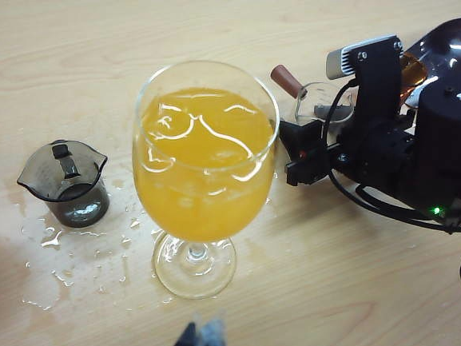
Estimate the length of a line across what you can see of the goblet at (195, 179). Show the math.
Real span ≈ 7.1 cm
Edge pixels: (133, 173), (270, 187)
Span in pixels = √((270 − 133)² + (187 − 173)²) = 138 px
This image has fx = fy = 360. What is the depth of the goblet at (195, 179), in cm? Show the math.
Distance = focal length × real span ÷ span in pixels = 360 × 7.1 ÷ 138 = 18.5 cm
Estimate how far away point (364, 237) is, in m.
0.367
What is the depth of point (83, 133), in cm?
38.6
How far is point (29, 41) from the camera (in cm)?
44.1
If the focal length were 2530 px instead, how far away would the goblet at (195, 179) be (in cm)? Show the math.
Distance = focal length × real span ÷ span in pixels = 2530 × 7.1 ÷ 138 = 130.2 cm
